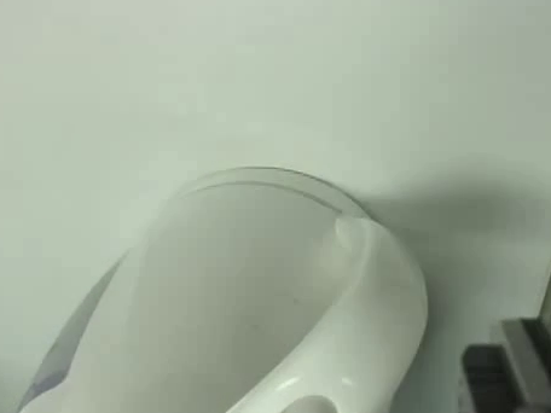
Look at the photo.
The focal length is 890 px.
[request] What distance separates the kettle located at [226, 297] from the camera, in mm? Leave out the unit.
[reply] 337
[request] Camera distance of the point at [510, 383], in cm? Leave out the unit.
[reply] 14.5
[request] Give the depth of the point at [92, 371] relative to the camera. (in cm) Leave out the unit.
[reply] 30.2
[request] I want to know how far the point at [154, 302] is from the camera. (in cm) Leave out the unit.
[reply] 33.2
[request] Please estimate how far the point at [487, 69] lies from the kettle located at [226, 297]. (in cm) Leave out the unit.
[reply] 18.2
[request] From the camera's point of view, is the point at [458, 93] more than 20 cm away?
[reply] yes
